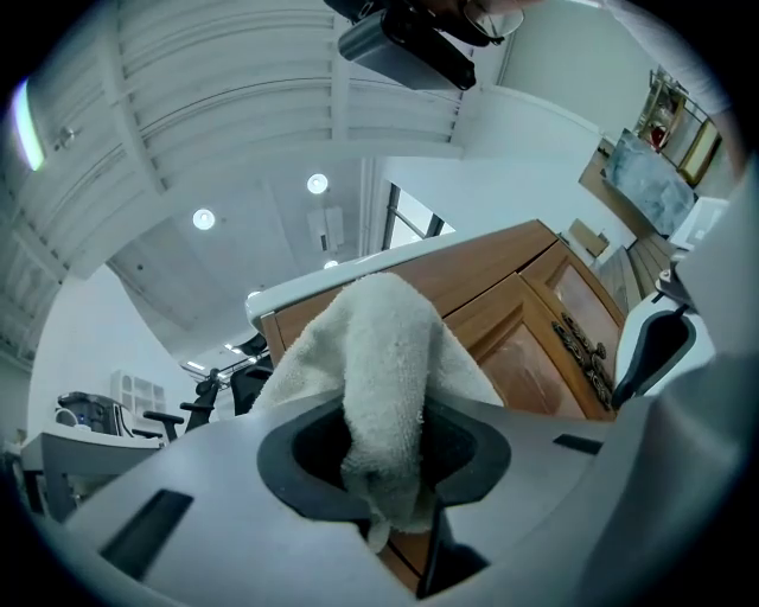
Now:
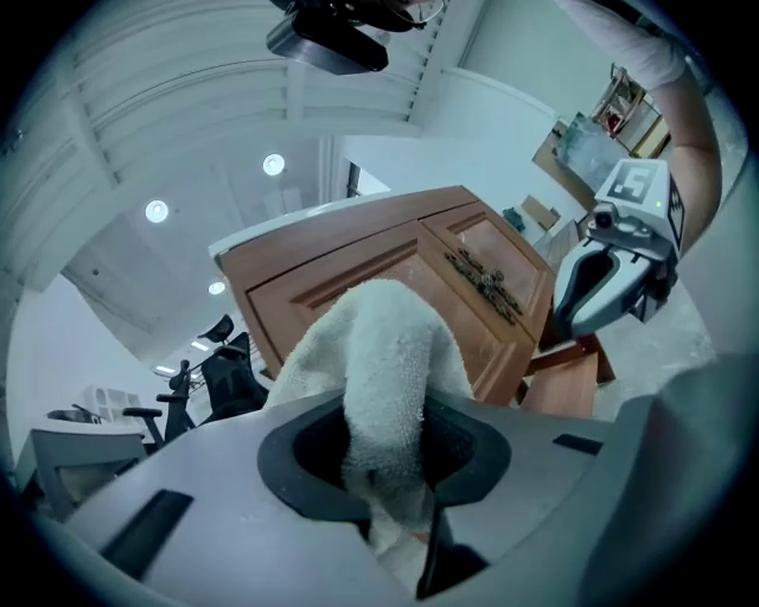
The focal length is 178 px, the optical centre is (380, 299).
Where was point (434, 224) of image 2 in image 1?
[533, 280]
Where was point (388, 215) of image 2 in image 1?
[484, 267]
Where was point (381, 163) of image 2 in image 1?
[423, 185]
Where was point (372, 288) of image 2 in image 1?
moved
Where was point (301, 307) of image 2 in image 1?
hidden
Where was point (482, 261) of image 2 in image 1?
[581, 329]
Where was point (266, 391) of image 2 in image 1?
hidden
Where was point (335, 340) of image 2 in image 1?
moved
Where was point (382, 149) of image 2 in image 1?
[423, 171]
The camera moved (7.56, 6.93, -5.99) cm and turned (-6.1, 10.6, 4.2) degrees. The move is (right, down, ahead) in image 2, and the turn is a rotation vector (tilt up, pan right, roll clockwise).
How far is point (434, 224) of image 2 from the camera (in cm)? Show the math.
Match in image 1: (533, 280)
Lens distortion: too large to triangulate
Depth by eye: about 29.9 cm
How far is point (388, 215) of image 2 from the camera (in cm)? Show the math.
Match in image 1: (484, 267)
Lens distortion: too large to triangulate
Depth by eye: about 28.3 cm
